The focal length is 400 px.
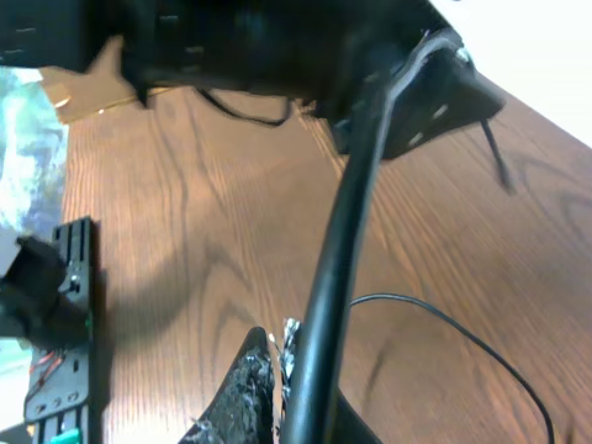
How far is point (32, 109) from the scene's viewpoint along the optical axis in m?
0.836

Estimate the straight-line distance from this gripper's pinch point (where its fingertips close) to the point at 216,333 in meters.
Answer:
0.406

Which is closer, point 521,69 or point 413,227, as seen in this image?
point 413,227

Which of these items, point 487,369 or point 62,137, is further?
point 62,137

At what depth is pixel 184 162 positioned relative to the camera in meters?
0.702

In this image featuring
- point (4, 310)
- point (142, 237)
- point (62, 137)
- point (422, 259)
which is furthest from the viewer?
point (62, 137)

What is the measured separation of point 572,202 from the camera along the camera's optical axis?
21.47 inches

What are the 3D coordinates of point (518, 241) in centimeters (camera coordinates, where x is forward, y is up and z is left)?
(51.6, -2.4, -27.7)

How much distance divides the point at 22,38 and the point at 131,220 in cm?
49.8

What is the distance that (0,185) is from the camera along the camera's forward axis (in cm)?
89.1

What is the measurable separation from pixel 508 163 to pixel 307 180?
0.968 ft

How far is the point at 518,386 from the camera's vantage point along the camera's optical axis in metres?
0.406

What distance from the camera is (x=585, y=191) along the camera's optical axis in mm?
555

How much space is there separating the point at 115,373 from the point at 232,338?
0.473 feet

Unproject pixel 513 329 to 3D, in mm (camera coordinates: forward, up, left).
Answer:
(443, -116, -232)

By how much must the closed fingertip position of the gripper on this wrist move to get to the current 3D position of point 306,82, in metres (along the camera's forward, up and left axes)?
(0.105, 0.104, -0.012)

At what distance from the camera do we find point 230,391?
69 mm

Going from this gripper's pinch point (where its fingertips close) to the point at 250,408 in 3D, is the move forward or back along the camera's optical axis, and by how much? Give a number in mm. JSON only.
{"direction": "back", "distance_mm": 30}

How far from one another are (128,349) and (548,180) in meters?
0.601

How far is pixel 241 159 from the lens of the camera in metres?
0.687

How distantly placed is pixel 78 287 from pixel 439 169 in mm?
542

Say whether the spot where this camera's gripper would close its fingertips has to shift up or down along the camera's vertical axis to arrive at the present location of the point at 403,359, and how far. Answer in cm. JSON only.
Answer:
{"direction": "down", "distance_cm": 11.2}

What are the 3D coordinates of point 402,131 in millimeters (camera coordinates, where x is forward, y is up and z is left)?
(218, 48, -57)

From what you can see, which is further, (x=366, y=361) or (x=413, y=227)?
(x=413, y=227)

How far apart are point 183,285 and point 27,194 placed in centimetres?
67.1

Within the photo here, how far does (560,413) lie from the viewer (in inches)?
15.25

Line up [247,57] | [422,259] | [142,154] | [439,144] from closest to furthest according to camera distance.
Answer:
[247,57], [422,259], [439,144], [142,154]
